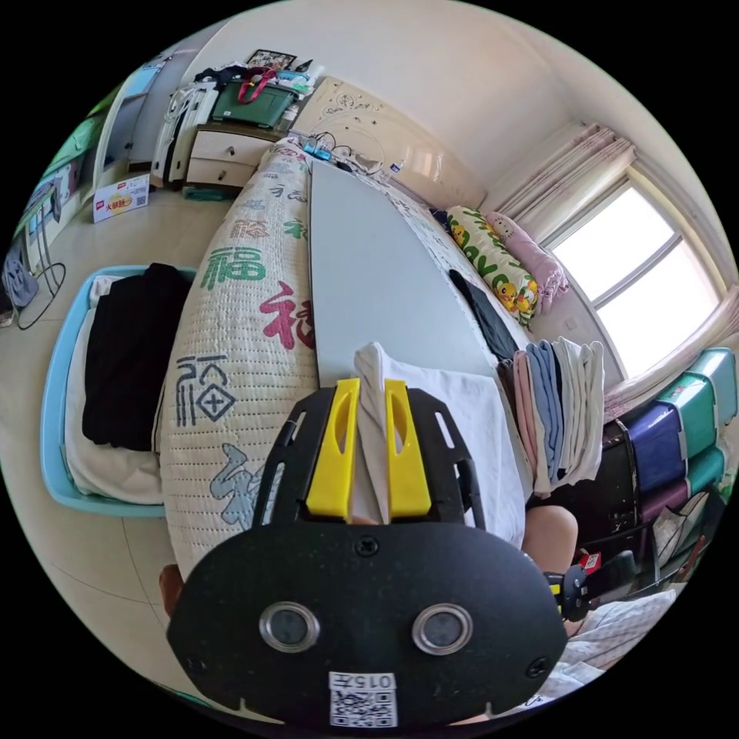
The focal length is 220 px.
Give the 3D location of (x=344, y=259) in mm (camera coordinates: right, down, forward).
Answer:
(-55, -237, 400)

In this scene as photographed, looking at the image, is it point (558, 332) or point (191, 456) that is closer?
point (191, 456)

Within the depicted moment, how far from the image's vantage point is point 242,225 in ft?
1.092

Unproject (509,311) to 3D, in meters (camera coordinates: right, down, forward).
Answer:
(1.031, -0.478, 1.371)

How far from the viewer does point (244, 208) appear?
37.0cm

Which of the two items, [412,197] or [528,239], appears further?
[412,197]

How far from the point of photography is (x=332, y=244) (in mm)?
408

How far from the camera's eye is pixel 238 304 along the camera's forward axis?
0.797ft

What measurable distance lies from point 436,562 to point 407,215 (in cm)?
148.5

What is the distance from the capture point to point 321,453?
7.7 centimetres

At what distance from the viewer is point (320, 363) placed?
0.252 meters

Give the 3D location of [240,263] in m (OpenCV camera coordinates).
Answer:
(-0.209, -0.178, 0.279)

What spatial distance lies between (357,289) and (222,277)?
0.226 metres

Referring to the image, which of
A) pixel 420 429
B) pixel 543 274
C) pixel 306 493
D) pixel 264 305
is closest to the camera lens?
pixel 306 493

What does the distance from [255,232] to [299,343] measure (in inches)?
11.28

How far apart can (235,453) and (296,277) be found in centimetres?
28.4

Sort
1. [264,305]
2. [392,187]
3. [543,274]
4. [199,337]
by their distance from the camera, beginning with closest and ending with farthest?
[199,337], [264,305], [543,274], [392,187]

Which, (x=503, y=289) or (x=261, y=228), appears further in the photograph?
(x=503, y=289)

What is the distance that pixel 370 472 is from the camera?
212 millimetres

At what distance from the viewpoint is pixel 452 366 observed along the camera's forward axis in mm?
414

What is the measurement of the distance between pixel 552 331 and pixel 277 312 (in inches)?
84.92

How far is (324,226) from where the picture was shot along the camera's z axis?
1.421ft

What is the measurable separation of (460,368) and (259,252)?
45.0 centimetres
